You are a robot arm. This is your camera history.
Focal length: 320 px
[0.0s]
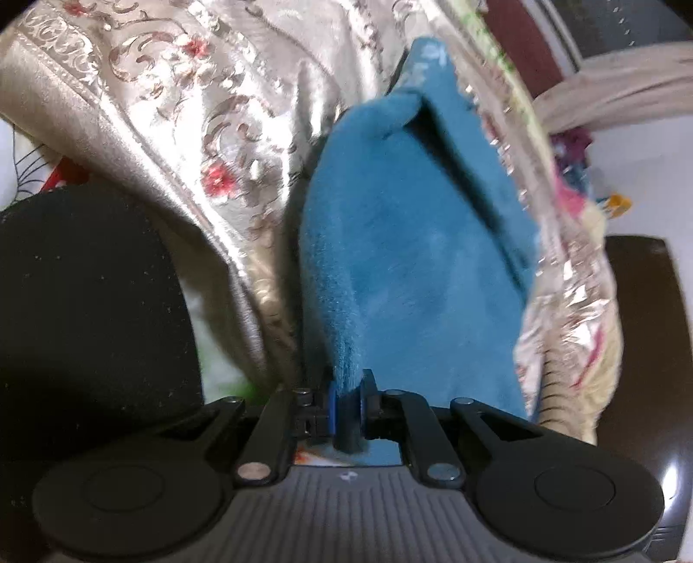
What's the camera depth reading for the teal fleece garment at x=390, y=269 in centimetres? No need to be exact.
26
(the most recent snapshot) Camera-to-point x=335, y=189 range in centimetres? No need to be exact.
18
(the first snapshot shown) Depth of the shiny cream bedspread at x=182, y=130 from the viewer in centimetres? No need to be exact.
15
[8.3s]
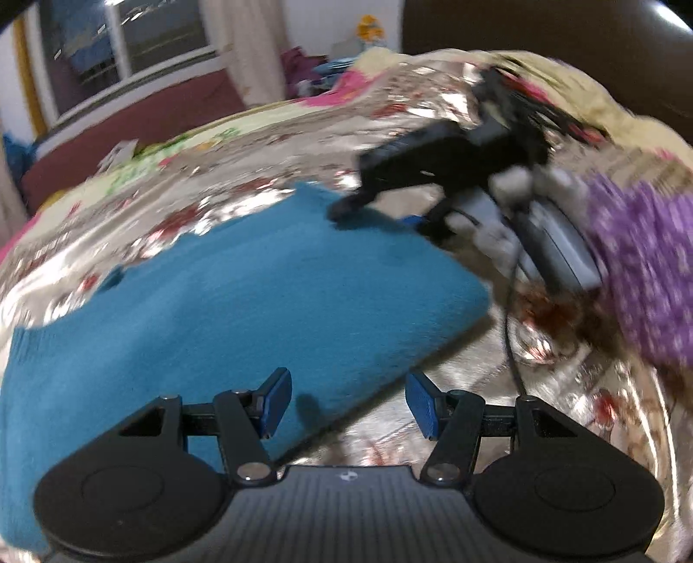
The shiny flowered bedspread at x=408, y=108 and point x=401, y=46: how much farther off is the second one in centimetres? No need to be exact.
44
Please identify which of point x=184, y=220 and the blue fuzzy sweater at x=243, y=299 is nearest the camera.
blue fuzzy sweater at x=243, y=299
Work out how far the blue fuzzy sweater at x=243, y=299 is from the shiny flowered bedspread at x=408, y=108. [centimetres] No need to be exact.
68
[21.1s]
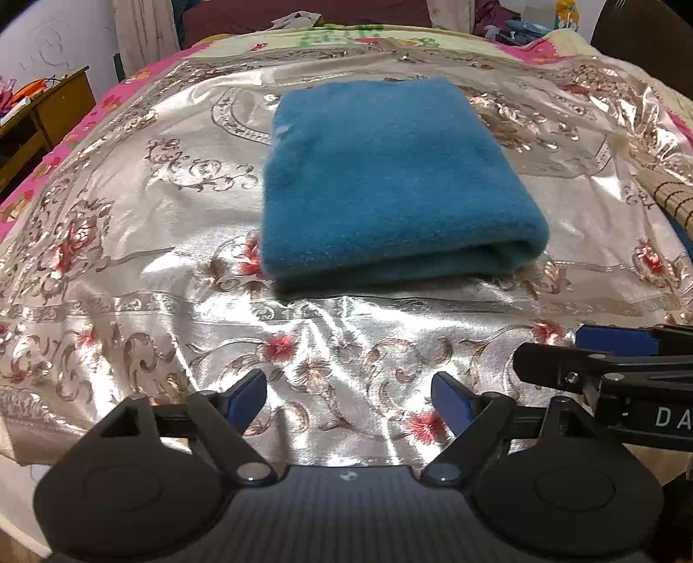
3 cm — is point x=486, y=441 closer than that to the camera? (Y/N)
N.
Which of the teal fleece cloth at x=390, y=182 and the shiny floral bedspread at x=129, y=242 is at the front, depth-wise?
teal fleece cloth
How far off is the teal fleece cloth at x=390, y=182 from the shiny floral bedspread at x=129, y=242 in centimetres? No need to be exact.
24
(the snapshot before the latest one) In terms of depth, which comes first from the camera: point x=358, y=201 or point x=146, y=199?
point x=358, y=201
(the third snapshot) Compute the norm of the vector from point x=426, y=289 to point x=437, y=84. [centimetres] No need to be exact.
27
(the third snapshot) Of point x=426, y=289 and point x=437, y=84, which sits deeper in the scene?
point x=437, y=84
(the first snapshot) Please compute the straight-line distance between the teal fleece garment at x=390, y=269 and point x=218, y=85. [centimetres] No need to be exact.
19
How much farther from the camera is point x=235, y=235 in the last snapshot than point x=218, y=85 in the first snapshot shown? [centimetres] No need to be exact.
9
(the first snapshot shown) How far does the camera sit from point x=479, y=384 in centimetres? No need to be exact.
33
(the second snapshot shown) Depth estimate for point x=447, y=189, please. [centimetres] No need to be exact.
23
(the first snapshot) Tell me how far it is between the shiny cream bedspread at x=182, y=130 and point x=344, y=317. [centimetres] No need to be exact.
15
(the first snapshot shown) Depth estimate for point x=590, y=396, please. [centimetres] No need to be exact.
77
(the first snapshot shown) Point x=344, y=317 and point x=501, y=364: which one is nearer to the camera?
point x=344, y=317
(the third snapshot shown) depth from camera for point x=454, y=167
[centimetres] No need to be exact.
22
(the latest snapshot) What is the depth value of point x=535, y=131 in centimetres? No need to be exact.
39
